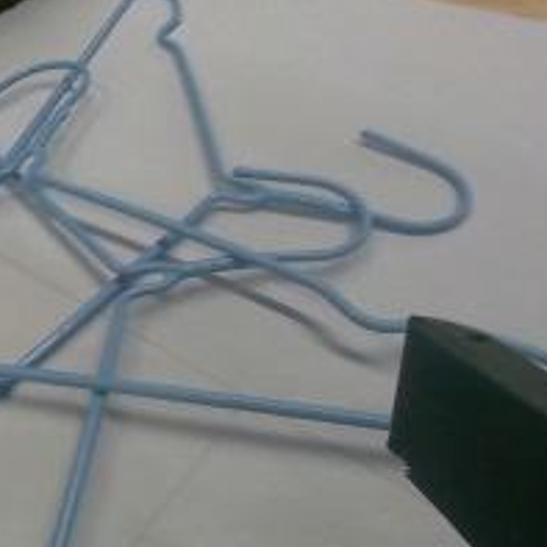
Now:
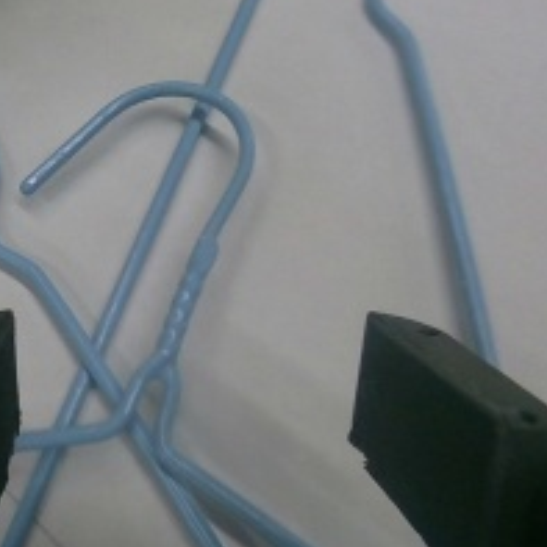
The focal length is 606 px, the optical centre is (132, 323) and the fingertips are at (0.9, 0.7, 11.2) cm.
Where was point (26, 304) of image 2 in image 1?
out of view
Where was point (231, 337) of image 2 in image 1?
[80, 157]
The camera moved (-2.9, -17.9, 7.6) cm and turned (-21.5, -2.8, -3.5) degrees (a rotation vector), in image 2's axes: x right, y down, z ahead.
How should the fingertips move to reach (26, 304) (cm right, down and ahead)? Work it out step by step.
Match in image 1: out of view, so can't triangulate
Depth ≈ 16.5 cm
Right of the camera = (x − centre x) × depth / focal length = (26 − 132) × 16.5 / 606 = -2.9 cm
Down from the camera = (y − centre y) × depth / focal length = (304 − 323) × 16.5 / 606 = -0.5 cm
Offset = (right, down, depth) − fingertips = (-2.9, -0.5, 16.5) − (0.9, 0.7, 11.2) = (-3.8, -1.2, 5.3) cm
Between the fingers? no
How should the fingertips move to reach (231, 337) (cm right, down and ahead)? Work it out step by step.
Match in image 1: (80, 157)
Lens distortion: small
Without the rotation = (80, 157) rotated by (21.5, 2.8, 3.5) degrees = (123, -132)
Shift in y = -132 − 337 = -469 px
Pixels from centre = -132 − 323 = -455 px
Depth = (focal length × move down − pixels from centre × move ahead) / shift = (606 × (-17.9) − (-455) × 7.6) / (-469) = (-10847.4 − (-3458)) / (-469) = -7389.4 / (-469) = 15.8 cm
Right of the camera = (x − centre x) × depth / focal length = (231 − 132) × 15.8 / 606 = 2.6 cm
Down from the camera = (y − centre y) × depth / focal length = (337 − 323) × 15.8 / 606 = 0.4 cm
Offset = (right, down, depth) − fingertips = (2.6, 0.4, 15.8) − (0.9, 0.7, 11.2) = (1.7, -0.3, 4.6) cm
Between the fingers? no
